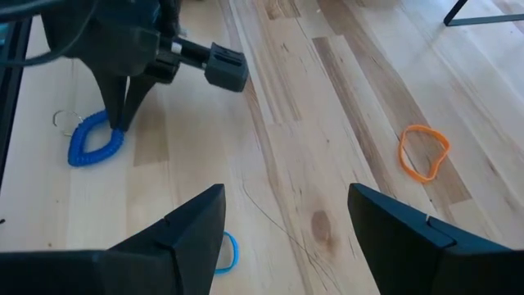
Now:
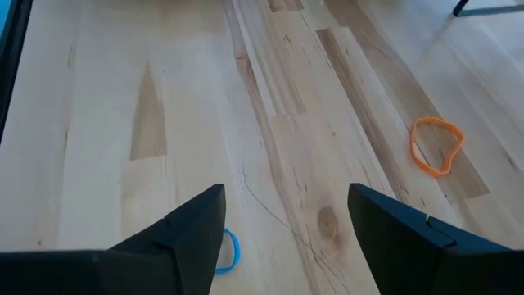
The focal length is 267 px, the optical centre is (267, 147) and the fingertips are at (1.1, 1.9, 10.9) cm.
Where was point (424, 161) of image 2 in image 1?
[412, 167]
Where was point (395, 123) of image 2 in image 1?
[385, 131]
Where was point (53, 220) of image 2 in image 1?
[62, 223]
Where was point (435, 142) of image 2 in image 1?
[423, 149]
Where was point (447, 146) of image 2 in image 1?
[434, 153]
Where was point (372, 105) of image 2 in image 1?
[364, 113]
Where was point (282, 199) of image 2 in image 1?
[279, 203]
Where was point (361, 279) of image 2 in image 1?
[351, 279]
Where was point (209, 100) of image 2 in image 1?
[209, 108]
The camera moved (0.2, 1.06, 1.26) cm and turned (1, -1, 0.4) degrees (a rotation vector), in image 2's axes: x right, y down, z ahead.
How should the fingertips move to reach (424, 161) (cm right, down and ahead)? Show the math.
Same point in image 1: (412, 167)
Lens distortion: small
Without the rotation = (412, 167) rotated by (-1, 1, -0.4) degrees = (418, 171)
Disparity in y = 171 - 161 = 10 px
Pixels from centre = 171 - 147 = 24 px
Depth = (focal length · move down - pixels from centre · move ahead) / disparity = (267 · 1.06 - 24 · 1.26) / 10 = (283.02 - 30.24) / 10 = 252.78 / 10 = 25.3 cm
Right of the camera = (x - centre x) · depth / focal length = (424 - 267) · 25.3 / 267 = 14.9 cm
Down from the camera = (y - centre y) · depth / focal length = (161 - 147) · 25.3 / 267 = 1.3 cm
From the fingertips = (right, down, depth) - fingertips = (14.9, 1.3, 25.3) - (1.1, 1.9, 10.9) = (13.8, -0.6, 14.4) cm
Is that point where the fingertips would close? no
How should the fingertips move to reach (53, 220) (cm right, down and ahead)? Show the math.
Same point in image 1: (62, 223)
Lens distortion: small
Without the rotation = (62, 223) rotated by (-1, 1, -0.4) degrees = (69, 228)
Disparity in x = 69 - 53 = 16 px
Pixels from centre = 69 - 267 = -198 px
Depth = (focal length · move right - pixels from centre · move ahead) / disparity = (267 · 0.2 - (-198) · 1.26) / 16 = (53.4 - (-249.48)) / 16 = 302.88 / 16 = 18.9 cm
Right of the camera ≈ -15.4 cm
Down from the camera ≈ 5.2 cm
From the fingertips = (right, down, depth) - fingertips = (-15.4, 5.2, 18.9) - (1.1, 1.9, 10.9) = (-16.5, 3.3, 8.0) cm
Is that point where the fingertips would close? no
